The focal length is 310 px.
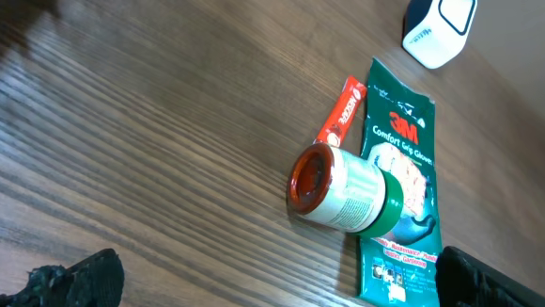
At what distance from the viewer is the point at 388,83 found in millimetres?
408

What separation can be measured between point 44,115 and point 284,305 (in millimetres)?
221

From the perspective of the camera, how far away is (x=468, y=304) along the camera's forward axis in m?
0.077

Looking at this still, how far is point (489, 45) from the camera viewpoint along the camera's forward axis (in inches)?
25.72

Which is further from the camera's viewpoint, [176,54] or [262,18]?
[262,18]

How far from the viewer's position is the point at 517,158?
596 millimetres

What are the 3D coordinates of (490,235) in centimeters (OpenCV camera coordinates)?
(33.2, 12.5, 44.8)

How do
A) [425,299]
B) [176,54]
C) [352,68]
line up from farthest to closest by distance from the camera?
[352,68]
[425,299]
[176,54]

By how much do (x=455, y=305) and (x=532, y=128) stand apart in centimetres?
84.5

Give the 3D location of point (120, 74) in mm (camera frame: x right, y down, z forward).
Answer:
(-116, -60, 237)

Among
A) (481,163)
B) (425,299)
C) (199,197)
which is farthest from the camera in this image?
(481,163)

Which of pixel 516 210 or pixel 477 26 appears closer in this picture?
pixel 516 210

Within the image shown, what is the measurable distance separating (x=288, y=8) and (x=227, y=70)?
13.9 centimetres

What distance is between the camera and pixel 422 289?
313 millimetres

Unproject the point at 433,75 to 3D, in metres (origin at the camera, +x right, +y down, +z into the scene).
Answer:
(0.278, -0.134, 0.516)

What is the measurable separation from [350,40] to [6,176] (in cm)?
39.3

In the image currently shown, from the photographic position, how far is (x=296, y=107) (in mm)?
322

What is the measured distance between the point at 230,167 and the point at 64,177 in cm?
11.6

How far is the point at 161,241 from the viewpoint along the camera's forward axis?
21.4 centimetres

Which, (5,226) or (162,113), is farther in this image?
(162,113)

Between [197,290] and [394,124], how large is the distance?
0.294 meters

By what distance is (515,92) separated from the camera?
0.715 metres

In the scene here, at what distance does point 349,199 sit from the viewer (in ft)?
0.773
